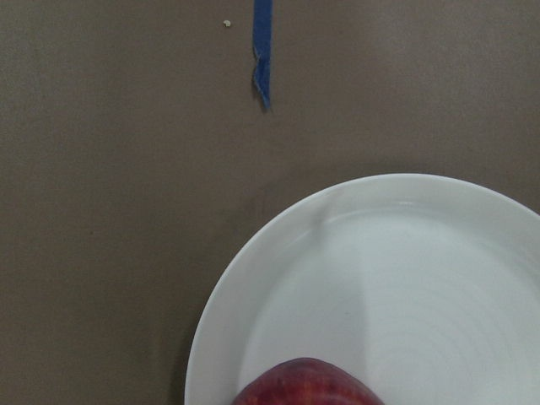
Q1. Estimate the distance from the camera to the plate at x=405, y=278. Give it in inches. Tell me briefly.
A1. Looks like 7.0 in.

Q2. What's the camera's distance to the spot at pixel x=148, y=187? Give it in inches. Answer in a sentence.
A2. The spot at pixel x=148, y=187 sits about 7.7 in away.

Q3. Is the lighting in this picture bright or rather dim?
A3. Rather dim

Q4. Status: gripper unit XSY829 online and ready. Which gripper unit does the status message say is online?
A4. XSY829

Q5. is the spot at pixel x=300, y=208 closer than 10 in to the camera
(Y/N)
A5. Y

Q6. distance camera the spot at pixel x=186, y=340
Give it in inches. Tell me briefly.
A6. Depth: 7.1 in.

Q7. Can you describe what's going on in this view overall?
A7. A white plate sits on a plain brownish surface, cut off by the right and bottom edges of the photo. A rounded dark red object, possibly an apple, peeks in at the bottom over the plate. Near the top there is a strip of blue tape with a ragged end and a tiny pale crumb beside it.

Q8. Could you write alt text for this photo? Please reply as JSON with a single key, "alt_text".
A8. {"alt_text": "A white plate holding a partly visible round red object, on a brown surface with a strip of blue tape"}

